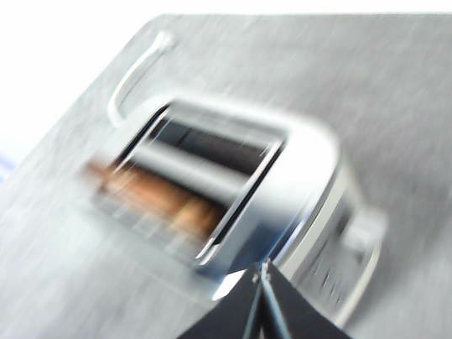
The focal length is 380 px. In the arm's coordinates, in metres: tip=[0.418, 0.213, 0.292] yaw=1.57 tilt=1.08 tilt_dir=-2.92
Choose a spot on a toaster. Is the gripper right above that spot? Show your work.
Toaster: at (231, 193)
Spot straight below the gripper: below the picture
Offset right in the picture ≈ -0.058 m
Offset up in the picture ≈ 0.120 m
Picture right, in the arm's axes = (cos(yaw), sin(yaw)) = (cos(1.57), sin(1.57)) = (0.001, 1.000)
Picture up, in the arm's axes = (-sin(yaw), cos(yaw)) = (-1.000, 0.001)
Move = offset right · picture right + offset up · picture up = -0.058 · (0.001, 1.000) + 0.120 · (-1.000, 0.001) = (-0.120, -0.058) m
New position = tip + move = (0.418, 0.213) + (-0.120, -0.058) = (0.298, 0.155) m
Distance to move = √((-0.120)² + (-0.058)²) = 0.133 m
Lined up (within 0.02 m)? 0.133 ≥ 0.02, so no
